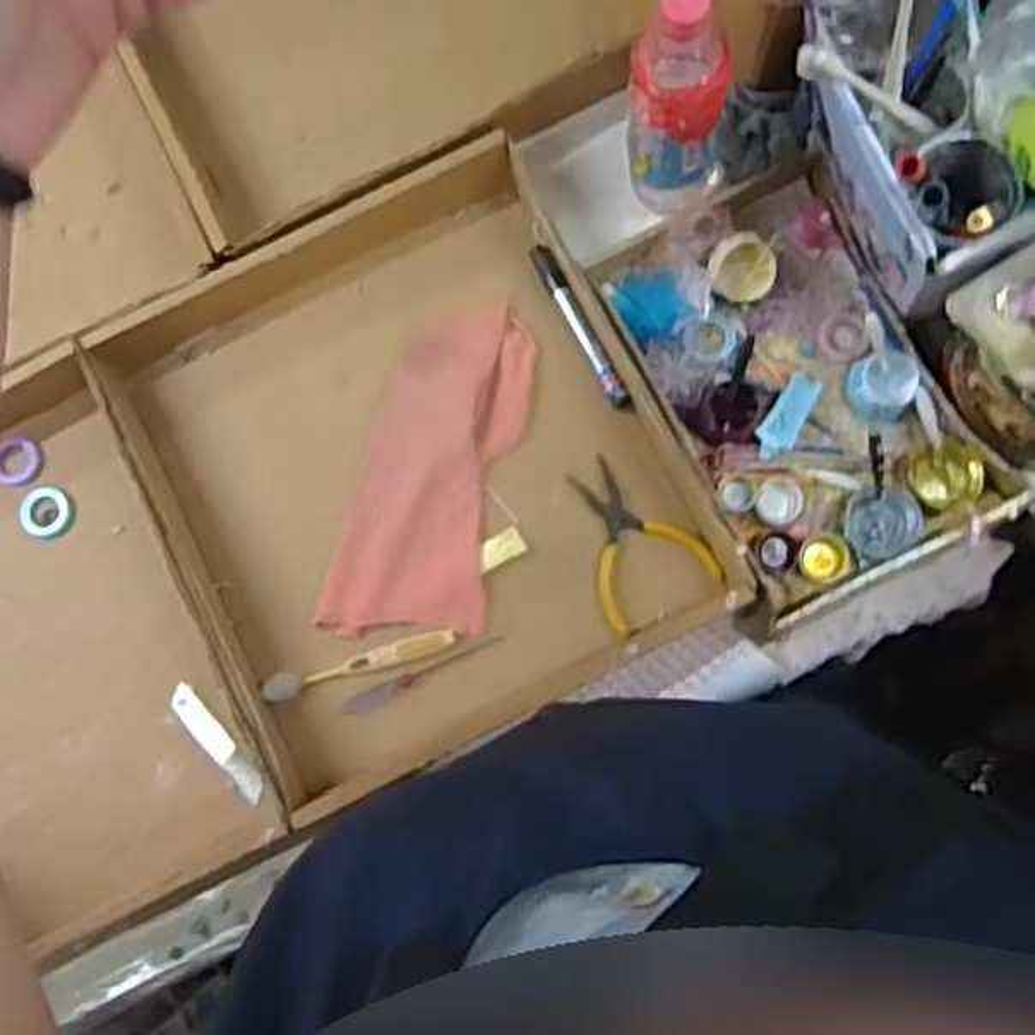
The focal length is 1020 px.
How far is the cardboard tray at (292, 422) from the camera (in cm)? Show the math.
Edges: (291, 235), (526, 714)
Actual size ≈ 38.8 cm
Apparent size = sqrt((526 - 291)^2 + (714 - 235)^2) = 534 px
Depth = focal length * actual size / apparent size = 1020 * 38.8 / 534 = 74.1 cm
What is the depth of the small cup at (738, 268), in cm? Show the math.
Edges: (741, 231), (741, 306)
Actual size ≈ 5.4 cm
Apparent size = 306 - 231 = 75 px
Depth = focal length * actual size / apparent size = 1020 * 5.4 / 75 = 73.4 cm
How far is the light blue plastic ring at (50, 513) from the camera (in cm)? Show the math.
Edges: (17, 513), (75, 513)
Actual size ≈ 4.3 cm
Apparent size = 75 - 17 = 58 px
Depth = focal length * actual size / apparent size = 1020 * 4.3 / 58 = 75.6 cm
